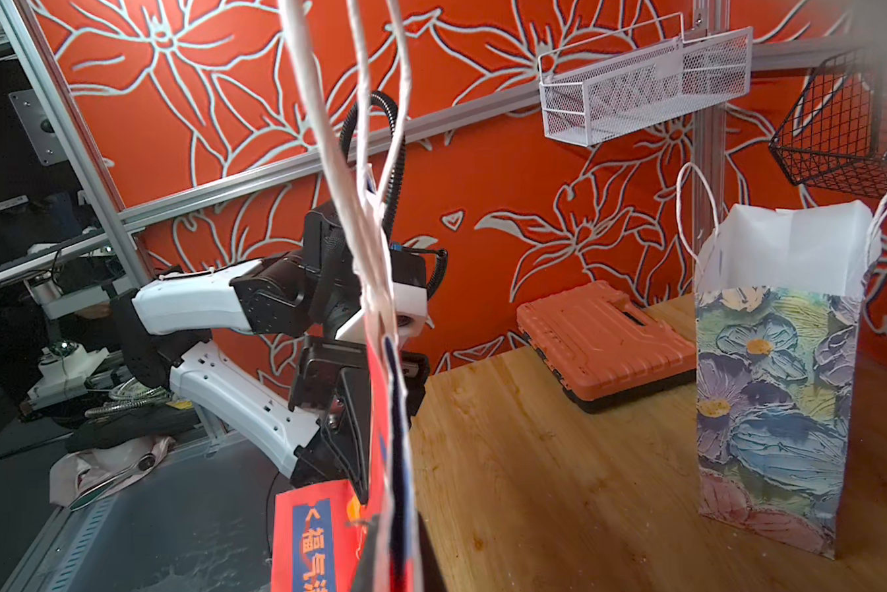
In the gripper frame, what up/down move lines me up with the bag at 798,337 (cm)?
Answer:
down by 11.4 cm
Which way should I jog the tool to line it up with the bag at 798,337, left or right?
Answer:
right
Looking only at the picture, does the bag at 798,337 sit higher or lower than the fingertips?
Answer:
higher
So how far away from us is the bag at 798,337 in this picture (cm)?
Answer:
37.1 cm
